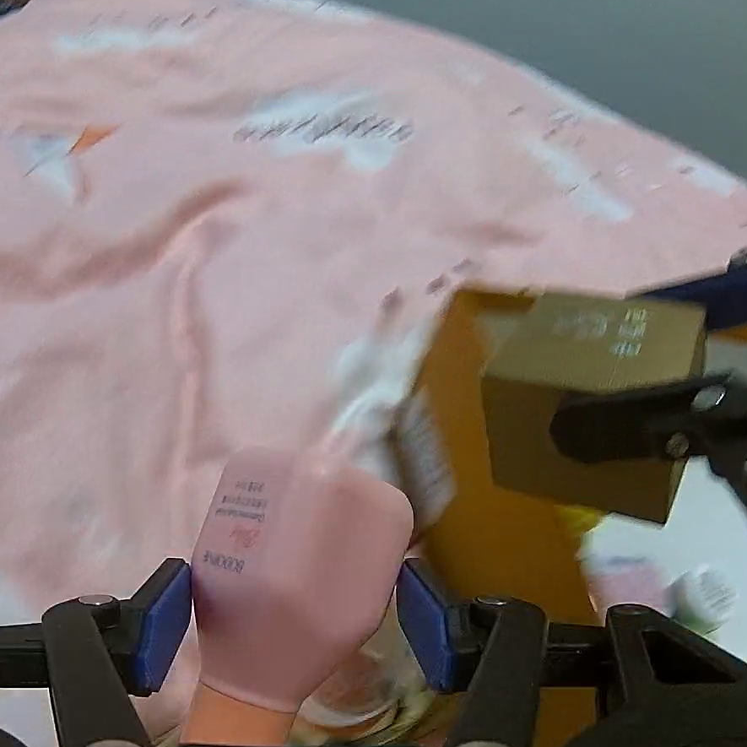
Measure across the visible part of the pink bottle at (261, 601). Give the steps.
Actual size ≈ 4.2 cm
Opposite edges: (193, 579), (369, 636)
Size in the image = √((369 − 193)² + (636 − 579)²) = 185 px
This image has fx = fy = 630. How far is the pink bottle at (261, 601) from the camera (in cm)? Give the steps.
Distance = focal length × actual size / size in the image = 630 × 4.2 / 185 = 14.3 cm
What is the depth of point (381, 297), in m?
0.39
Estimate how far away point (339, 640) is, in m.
0.13
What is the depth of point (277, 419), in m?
0.33
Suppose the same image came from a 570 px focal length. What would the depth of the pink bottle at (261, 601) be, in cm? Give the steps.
Distance = focal length × actual size / size in the image = 570 × 4.2 / 185 = 12.9 cm
